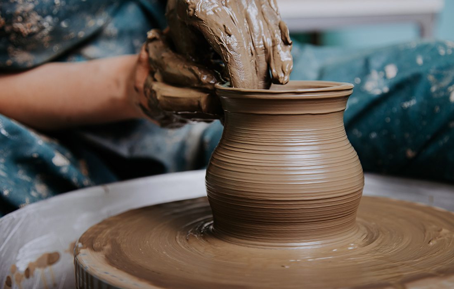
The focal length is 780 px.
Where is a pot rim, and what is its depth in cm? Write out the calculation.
Location: (295, 91)
Endpoints: (216, 91), (353, 86)
Span in the image = sqrt((353 - 216)^2 + (91 - 86)^2) = 137 px
True span: about 12.6 cm
Depth = focal length * true span / span in the image = 780 * 12.6 / 137 = 71.7 cm
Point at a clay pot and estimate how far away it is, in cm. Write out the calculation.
Location: (285, 165)
Endpoints: (270, 244), (300, 81)
Span in the image = sqrt((300 - 270)^2 + (244 - 81)^2) = 166 px
True span: about 15.3 cm
Depth = focal length * true span / span in the image = 780 * 15.3 / 166 = 71.9 cm
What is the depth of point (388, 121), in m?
1.03
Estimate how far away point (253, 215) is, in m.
0.71
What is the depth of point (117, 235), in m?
0.76
